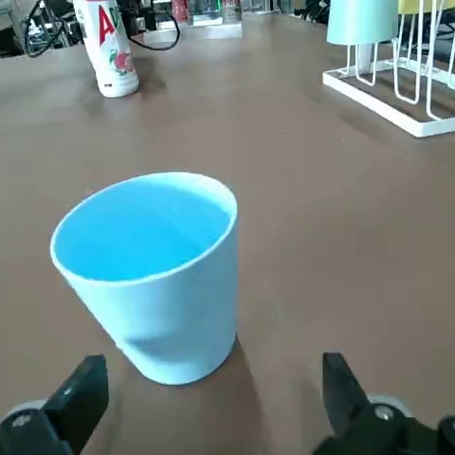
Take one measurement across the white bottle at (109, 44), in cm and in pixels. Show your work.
Real size ≈ 6.4 cm
Endpoints: (87, 51), (127, 39)
Size in pixels = √((127 − 87)² + (51 − 39)²) = 42 px
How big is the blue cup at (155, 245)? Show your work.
Real size ≈ 9.7 cm
Endpoints: (110, 187), (232, 344)
Size in pixels = √((232 − 110)² + (344 − 187)²) = 199 px
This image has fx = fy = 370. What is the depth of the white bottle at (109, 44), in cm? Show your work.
Distance from the camera = focal length × real size / size in pixels = 370 × 6.4 / 42 = 56.4 cm
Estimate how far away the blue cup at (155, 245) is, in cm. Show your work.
Distance from the camera = focal length × real size / size in pixels = 370 × 9.7 / 199 = 18.0 cm
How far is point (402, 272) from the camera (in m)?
0.224
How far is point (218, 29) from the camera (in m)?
0.915
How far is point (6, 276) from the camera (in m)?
0.265
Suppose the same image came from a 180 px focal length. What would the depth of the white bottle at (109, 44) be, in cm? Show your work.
Distance from the camera = focal length × real size / size in pixels = 180 × 6.4 / 42 = 27.4 cm
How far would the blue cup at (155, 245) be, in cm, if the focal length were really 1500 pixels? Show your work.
Distance from the camera = focal length × real size / size in pixels = 1500 × 9.7 / 199 = 73.1 cm
